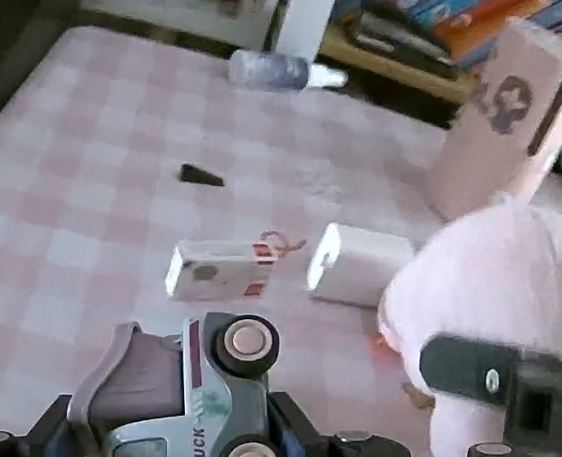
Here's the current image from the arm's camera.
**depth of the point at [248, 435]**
12 cm.

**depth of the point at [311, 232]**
43 cm.

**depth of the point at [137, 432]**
12 cm.

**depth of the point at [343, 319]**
37 cm.

